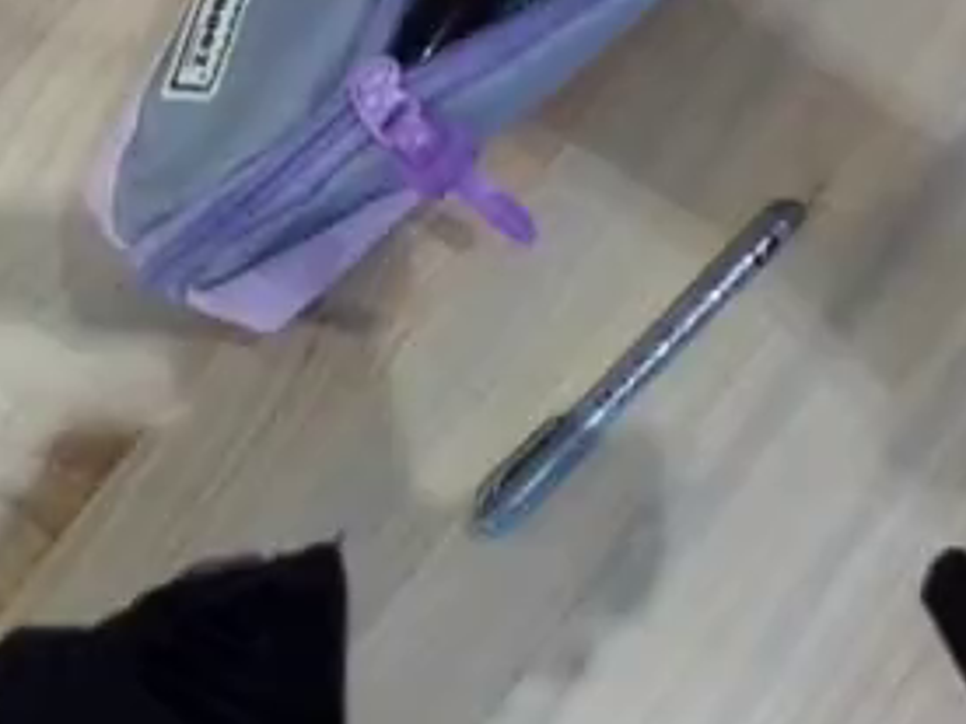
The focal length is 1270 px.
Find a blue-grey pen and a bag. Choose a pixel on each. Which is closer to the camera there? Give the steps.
Blue-grey pen: pixel (537, 470), depth ≈ 39.0 cm
Bag: pixel (285, 145), depth ≈ 29.3 cm
Comparison: 29.3 < 39.0
Closer: bag
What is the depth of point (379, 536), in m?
0.39
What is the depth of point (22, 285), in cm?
36.8
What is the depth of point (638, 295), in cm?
40.2
